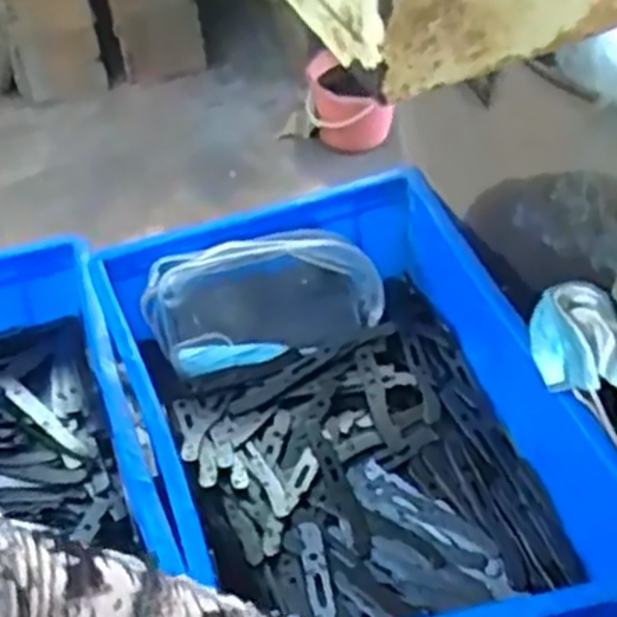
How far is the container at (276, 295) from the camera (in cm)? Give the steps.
Endpoints: (149, 328), (378, 271)
Real size: about 21.0 cm
Size in the image = sqrt((378 - 149)^2 + (328 - 271)^2) = 236 px
Focal length: about 900 px
Distance = focal length * real size / size in the image = 900 * 21.0 / 236 = 80.1 cm
